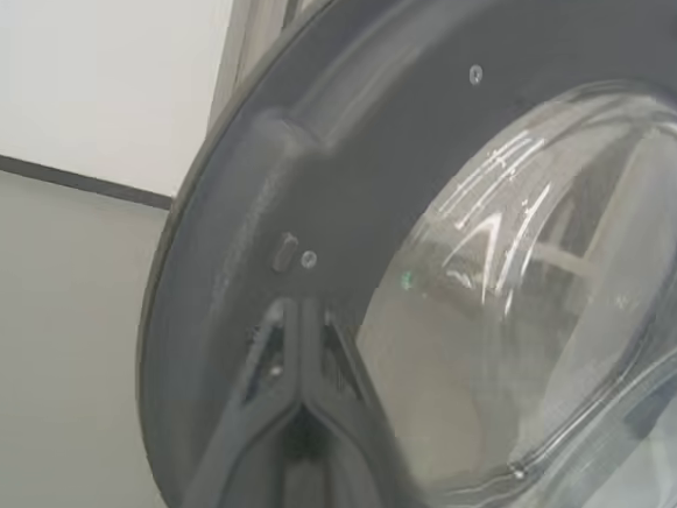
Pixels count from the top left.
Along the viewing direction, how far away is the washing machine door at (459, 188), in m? 0.239m
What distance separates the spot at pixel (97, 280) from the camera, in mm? 1228mm
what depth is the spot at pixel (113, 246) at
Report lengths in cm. 140.9cm
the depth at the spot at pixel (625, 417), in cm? 26.2cm
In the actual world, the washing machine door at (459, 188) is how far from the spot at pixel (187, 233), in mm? 113mm
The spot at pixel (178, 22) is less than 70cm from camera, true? no
